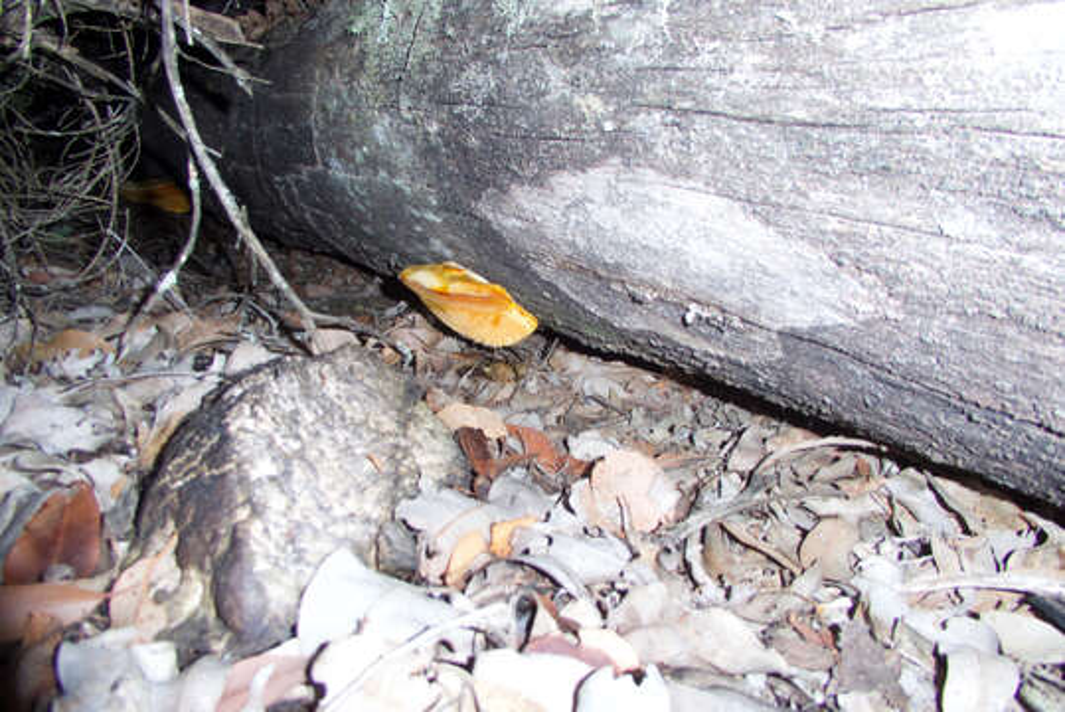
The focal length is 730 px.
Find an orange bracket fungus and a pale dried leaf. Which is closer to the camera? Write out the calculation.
Orange bracket fungus: pixel (469, 303), depth ≈ 47.3 cm
Pale dried leaf: pixel (364, 604), depth ≈ 31.6 cm
Depths: 31.6 < 47.3
Closer: pale dried leaf
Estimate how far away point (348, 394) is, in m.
0.39
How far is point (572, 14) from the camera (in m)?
0.35
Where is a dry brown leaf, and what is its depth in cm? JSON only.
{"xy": [548, 453], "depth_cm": 45.8}
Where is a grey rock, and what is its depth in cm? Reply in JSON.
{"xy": [287, 491], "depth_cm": 34.1}
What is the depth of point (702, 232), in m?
0.34
